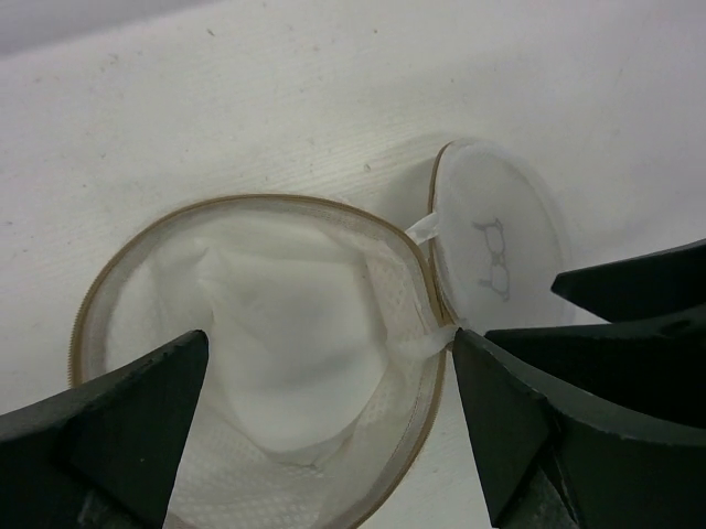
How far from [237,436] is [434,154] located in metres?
0.221

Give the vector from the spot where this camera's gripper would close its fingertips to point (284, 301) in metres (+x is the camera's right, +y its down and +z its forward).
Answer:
(-0.035, -0.006, 0.093)

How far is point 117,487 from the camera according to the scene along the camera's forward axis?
0.090 meters

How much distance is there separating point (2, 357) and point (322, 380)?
7.30 inches

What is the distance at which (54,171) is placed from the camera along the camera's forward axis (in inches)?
9.78

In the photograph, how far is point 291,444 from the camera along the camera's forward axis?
0.242 metres

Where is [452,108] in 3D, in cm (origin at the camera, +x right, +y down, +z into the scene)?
(6.6, -11.4, 30.5)

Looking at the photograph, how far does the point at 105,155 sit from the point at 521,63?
292 millimetres

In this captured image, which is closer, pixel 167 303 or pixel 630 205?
pixel 167 303

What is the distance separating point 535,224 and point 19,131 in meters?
0.341

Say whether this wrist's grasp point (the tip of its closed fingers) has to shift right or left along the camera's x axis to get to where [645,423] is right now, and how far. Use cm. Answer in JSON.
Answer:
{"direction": "right", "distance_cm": 5.8}

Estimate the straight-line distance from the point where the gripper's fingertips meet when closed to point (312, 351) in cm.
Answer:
10.2

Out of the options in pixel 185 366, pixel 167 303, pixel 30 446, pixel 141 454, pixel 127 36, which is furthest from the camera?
pixel 127 36

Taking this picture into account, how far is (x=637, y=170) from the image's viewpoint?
1.131 ft

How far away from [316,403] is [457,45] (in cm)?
26.1

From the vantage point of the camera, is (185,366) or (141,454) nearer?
(141,454)

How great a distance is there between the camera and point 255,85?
0.896 ft

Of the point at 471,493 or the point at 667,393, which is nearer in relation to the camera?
the point at 667,393

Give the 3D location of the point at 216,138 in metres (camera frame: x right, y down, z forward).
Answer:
(-0.090, -0.082, 0.269)

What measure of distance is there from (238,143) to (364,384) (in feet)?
0.552

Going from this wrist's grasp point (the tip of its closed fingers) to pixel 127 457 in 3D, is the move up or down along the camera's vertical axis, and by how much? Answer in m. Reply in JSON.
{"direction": "down", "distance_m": 0.017}

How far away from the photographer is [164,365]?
4.44 inches

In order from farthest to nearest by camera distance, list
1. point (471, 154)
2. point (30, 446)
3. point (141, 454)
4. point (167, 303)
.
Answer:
point (471, 154) > point (167, 303) > point (141, 454) > point (30, 446)

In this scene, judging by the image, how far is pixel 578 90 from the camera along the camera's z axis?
32.9 centimetres

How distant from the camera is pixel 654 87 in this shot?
0.346 metres

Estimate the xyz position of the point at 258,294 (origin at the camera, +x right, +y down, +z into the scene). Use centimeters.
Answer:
(-5.6, 1.5, 23.9)

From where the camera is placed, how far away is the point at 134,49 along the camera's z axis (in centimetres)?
25.6
